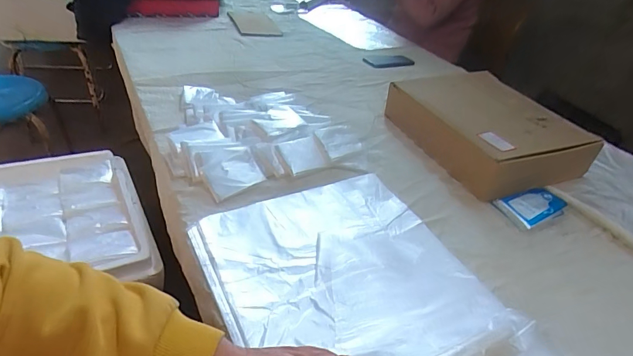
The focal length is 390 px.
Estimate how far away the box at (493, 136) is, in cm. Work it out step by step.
Endpoints: (391, 82), (562, 181)
Real size ≈ 38.5 cm
Apparent size = sqrt((562 - 391)^2 + (181 - 82)^2) = 198 px
Distance from the camera = focal length * real size / apparent size = 390 * 38.5 / 198 = 75.8 cm
